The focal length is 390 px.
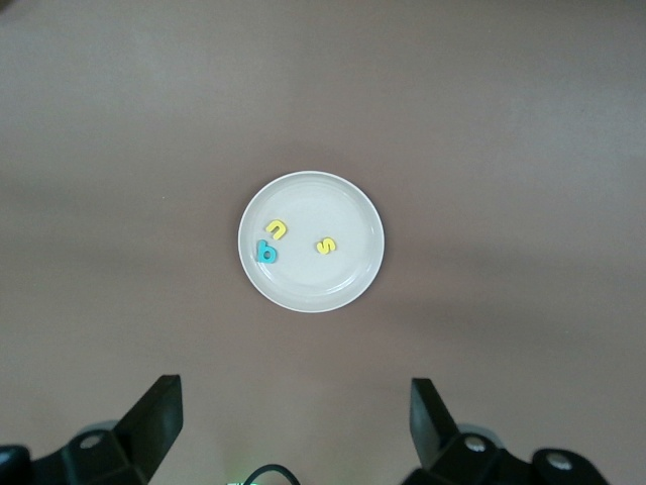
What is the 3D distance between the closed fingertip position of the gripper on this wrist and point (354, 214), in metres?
0.388

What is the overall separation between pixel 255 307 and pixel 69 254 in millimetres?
286

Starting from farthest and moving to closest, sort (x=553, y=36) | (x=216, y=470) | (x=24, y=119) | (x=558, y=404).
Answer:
1. (x=216, y=470)
2. (x=558, y=404)
3. (x=24, y=119)
4. (x=553, y=36)

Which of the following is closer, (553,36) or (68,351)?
(553,36)

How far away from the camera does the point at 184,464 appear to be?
2.158ft

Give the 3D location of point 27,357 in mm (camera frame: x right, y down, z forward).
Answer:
(-473, 180, 614)

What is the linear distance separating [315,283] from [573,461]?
478 millimetres

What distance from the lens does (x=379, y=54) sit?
1.620ft

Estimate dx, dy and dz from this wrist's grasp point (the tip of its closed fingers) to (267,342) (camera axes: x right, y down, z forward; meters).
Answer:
(-0.077, 0.090, 0.433)

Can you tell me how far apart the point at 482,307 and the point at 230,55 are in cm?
49.3

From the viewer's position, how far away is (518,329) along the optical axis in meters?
0.579

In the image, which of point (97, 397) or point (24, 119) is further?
point (97, 397)

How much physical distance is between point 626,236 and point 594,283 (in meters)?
0.077

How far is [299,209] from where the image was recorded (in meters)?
0.538

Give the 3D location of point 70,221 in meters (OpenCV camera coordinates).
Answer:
(-0.368, -0.032, 0.558)

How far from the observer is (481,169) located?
0.525m

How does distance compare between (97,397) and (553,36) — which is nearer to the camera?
(553,36)

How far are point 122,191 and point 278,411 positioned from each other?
41.0 cm

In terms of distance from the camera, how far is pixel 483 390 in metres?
0.604

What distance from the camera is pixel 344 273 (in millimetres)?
559

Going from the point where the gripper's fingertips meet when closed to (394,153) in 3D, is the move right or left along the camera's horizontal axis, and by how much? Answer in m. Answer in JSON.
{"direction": "right", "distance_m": 0.103}

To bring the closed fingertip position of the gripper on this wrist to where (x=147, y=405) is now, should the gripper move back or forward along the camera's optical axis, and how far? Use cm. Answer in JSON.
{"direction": "back", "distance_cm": 3.9}

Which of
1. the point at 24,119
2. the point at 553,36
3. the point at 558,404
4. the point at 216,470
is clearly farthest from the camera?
the point at 216,470

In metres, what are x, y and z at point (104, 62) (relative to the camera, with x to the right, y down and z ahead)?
(-0.288, -0.237, 0.504)

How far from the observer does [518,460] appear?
0.106 meters

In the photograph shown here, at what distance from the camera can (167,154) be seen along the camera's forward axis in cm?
53.1

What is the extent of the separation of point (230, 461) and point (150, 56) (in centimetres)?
63.1
